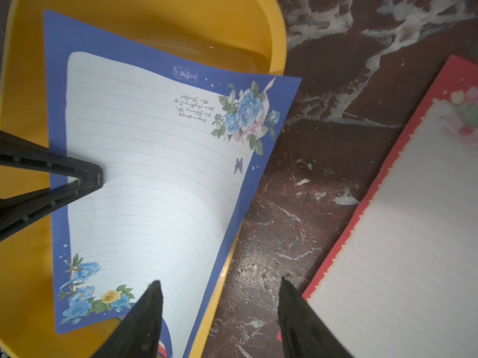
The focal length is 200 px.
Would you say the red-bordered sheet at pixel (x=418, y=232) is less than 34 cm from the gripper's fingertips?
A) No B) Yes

B

